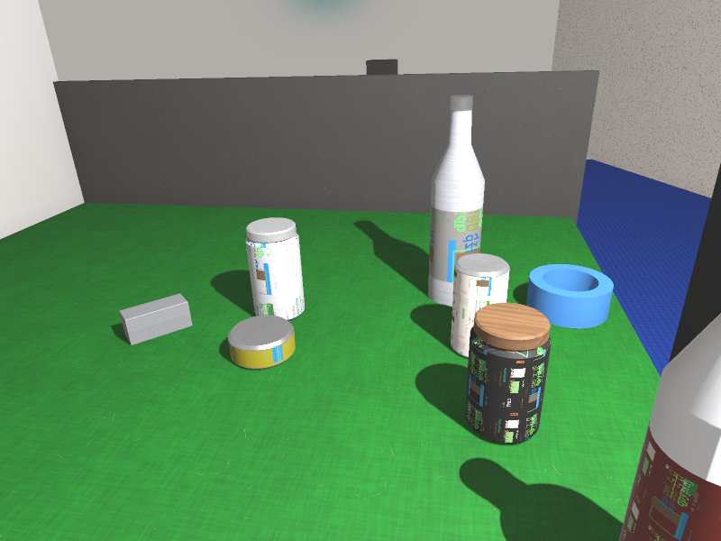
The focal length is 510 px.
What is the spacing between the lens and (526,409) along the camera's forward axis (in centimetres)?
49.4

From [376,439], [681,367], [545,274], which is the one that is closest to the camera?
[681,367]

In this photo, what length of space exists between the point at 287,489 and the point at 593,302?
1.547 feet

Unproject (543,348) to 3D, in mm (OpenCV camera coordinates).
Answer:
(170, 73, 477)

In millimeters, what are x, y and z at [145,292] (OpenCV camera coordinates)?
(-360, 37, 857)

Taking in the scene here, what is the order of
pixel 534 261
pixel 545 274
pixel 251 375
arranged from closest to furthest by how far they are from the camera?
pixel 251 375
pixel 545 274
pixel 534 261

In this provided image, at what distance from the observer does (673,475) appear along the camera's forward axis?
296mm

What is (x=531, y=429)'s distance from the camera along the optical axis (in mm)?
509

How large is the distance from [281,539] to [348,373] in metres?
0.234

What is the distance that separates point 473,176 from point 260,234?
30.3cm

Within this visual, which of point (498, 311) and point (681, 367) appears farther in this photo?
point (498, 311)

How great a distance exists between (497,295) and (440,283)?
17.0cm

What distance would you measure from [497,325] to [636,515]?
193mm

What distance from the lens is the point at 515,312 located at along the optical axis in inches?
19.89

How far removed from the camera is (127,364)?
2.181 feet

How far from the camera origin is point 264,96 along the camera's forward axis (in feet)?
3.799

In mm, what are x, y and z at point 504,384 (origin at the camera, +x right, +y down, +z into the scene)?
(135, 107, 482)

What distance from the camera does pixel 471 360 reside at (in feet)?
1.656

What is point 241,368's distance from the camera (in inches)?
25.57

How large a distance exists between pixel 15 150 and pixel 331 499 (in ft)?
3.682

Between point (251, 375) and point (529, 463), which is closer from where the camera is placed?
point (529, 463)

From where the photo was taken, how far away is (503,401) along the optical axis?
490 mm

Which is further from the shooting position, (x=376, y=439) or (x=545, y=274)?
(x=545, y=274)
